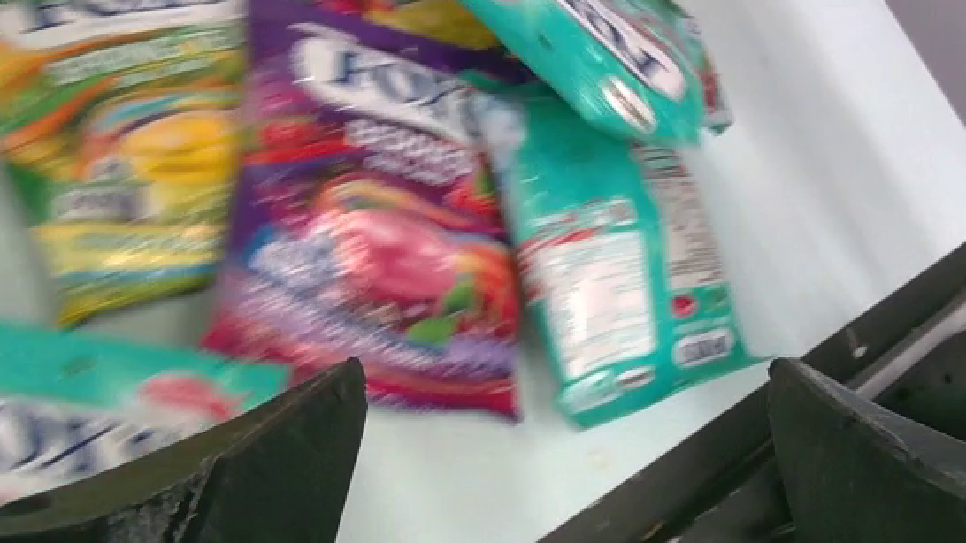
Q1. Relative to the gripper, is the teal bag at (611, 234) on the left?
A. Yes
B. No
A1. B. No

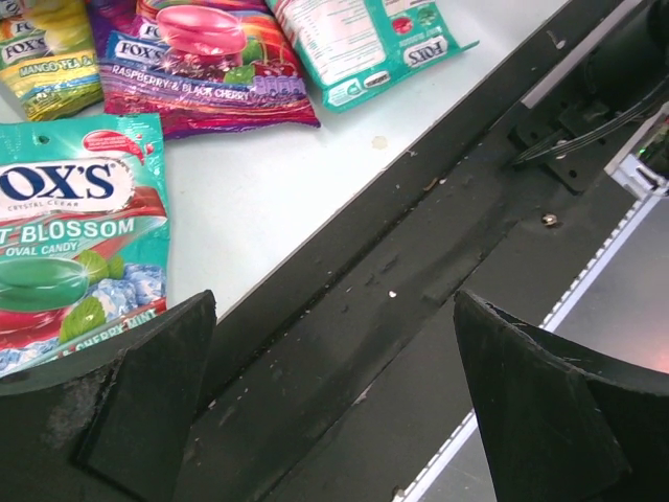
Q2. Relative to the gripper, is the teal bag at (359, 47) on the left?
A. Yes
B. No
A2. B. No

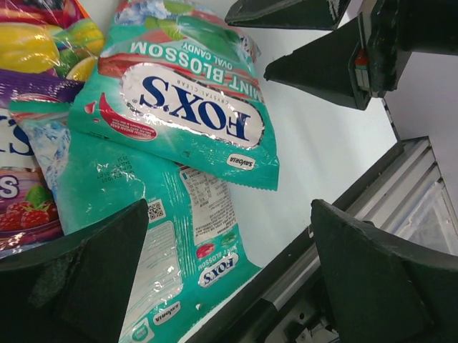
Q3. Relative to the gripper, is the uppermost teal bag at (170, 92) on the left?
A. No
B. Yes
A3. B. Yes

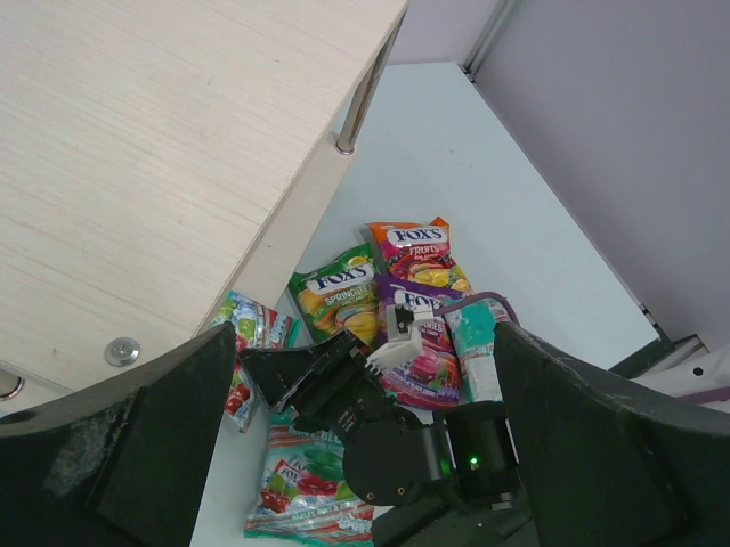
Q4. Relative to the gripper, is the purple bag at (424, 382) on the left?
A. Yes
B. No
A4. B. No

